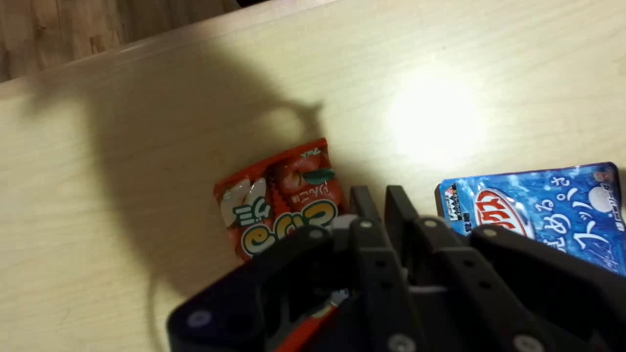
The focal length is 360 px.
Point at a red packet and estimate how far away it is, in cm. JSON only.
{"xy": [281, 196], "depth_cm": 27.3}
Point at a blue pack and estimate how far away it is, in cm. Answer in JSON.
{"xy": [557, 206], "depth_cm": 25.3}
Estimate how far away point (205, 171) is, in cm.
30.6
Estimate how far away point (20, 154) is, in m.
0.34
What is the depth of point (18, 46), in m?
1.21
